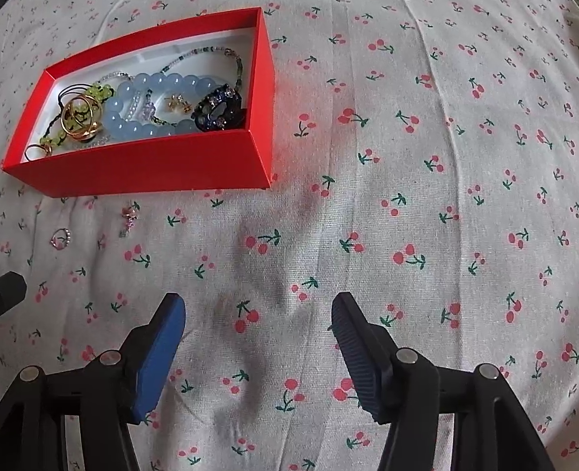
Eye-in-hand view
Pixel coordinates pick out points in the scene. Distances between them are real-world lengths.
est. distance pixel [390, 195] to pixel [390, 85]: 0.081 meters
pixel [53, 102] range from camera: 0.155 meters
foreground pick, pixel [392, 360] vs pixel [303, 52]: pixel [392, 360]
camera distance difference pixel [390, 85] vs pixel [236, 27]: 0.029 meters
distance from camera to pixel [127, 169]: 0.140 meters
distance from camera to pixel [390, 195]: 0.160 meters
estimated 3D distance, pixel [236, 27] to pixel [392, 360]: 0.186 meters
